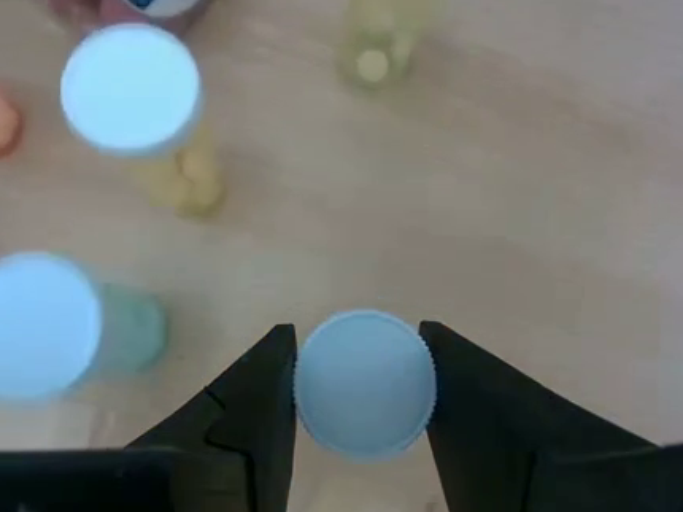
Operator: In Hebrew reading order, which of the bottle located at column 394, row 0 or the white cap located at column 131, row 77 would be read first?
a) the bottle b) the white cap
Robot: a
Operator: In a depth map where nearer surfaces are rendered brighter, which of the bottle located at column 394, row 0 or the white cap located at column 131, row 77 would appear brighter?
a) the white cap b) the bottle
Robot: a
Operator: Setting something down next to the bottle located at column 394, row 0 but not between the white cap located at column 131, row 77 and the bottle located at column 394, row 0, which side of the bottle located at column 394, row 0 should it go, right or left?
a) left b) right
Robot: b
